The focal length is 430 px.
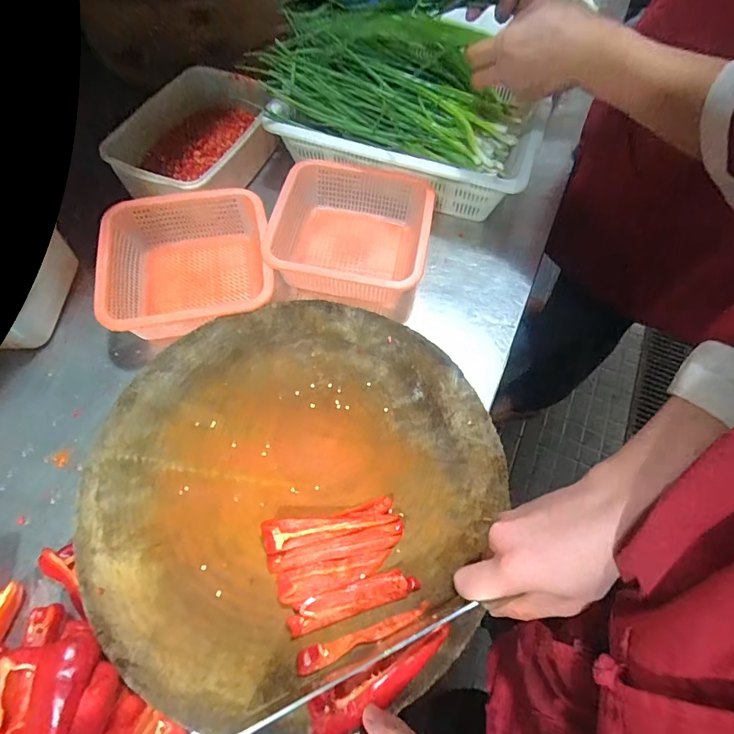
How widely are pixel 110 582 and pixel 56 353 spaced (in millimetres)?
337

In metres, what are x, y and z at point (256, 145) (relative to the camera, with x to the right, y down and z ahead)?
(-0.176, -0.354, 0.690)

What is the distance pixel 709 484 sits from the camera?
0.234 metres

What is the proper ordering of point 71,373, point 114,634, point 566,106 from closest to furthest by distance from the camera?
point 114,634, point 71,373, point 566,106

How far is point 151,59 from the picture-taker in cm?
81.3

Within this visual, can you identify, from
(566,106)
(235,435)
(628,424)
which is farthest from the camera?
(628,424)

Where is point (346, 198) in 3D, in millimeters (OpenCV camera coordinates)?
(-33, -267, 682)

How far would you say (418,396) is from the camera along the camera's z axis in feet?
1.584

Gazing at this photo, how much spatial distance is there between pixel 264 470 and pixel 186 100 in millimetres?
654

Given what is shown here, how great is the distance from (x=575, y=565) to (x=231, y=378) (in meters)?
0.376

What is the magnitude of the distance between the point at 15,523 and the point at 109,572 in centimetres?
17.2

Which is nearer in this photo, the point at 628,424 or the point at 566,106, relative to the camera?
the point at 566,106

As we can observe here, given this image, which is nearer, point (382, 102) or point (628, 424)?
point (382, 102)

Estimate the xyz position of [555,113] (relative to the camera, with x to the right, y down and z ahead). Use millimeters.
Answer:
(336, -453, 769)

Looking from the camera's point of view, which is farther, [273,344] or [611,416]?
[611,416]

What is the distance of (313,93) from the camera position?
66.4 cm

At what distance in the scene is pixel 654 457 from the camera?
285 millimetres

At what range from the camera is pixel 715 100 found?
1.205ft

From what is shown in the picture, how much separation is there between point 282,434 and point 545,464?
1132 mm

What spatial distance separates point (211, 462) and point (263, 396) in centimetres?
8.8

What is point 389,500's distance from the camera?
429 millimetres

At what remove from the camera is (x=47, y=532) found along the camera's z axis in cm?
47.0

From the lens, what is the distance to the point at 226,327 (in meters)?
0.512
